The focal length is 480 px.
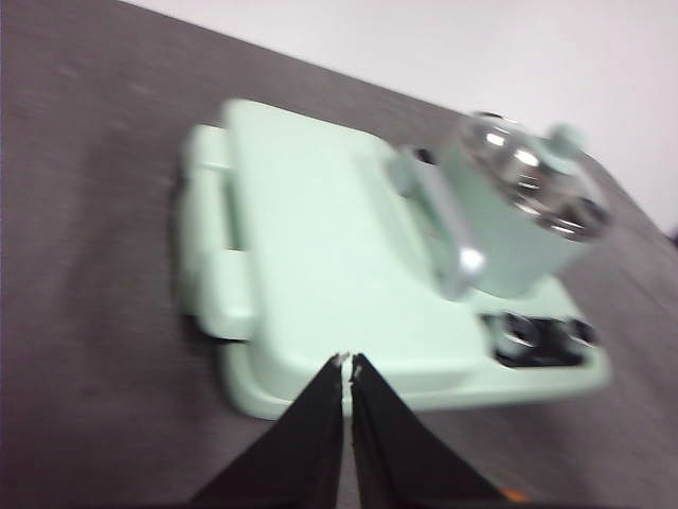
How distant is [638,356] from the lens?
58.9cm

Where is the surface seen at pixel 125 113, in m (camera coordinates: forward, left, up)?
(0.453, 0.207, 0.132)

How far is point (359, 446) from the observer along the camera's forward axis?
10.4cm

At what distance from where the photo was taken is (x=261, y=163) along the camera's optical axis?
0.344 m

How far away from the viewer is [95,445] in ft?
0.852

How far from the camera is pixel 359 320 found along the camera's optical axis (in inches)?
11.21

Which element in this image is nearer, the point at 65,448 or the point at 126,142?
the point at 65,448

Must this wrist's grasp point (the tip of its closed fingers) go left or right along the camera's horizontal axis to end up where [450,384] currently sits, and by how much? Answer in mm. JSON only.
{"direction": "right", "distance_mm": 67}

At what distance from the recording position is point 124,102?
0.465m

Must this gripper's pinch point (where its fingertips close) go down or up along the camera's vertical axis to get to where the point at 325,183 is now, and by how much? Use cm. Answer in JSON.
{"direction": "up", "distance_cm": 8.3}

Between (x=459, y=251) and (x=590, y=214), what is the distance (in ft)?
0.555

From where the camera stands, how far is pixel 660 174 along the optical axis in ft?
3.672

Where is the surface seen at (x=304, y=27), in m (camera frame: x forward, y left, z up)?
(0.698, 0.061, 0.329)

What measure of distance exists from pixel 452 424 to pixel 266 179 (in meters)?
0.239

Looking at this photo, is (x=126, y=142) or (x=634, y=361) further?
(x=634, y=361)

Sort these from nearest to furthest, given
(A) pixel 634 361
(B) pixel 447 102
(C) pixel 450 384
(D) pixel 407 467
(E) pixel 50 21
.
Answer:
(D) pixel 407 467
(C) pixel 450 384
(E) pixel 50 21
(A) pixel 634 361
(B) pixel 447 102

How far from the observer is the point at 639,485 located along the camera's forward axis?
17.18 inches

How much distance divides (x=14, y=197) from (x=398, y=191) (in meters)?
0.282

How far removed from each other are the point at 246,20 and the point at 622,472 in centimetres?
69.1

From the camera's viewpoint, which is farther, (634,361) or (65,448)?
(634,361)

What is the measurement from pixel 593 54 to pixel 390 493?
990 mm

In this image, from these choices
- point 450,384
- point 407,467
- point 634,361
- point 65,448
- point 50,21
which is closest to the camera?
point 407,467

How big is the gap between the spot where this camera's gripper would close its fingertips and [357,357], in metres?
0.007

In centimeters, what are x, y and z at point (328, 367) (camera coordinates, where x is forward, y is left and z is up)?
(11.2, 0.4, -2.6)

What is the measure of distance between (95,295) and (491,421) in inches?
12.57

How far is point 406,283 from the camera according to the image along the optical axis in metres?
0.327

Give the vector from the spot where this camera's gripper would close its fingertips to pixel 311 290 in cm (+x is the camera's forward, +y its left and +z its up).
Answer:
(16.0, 2.2, 0.9)
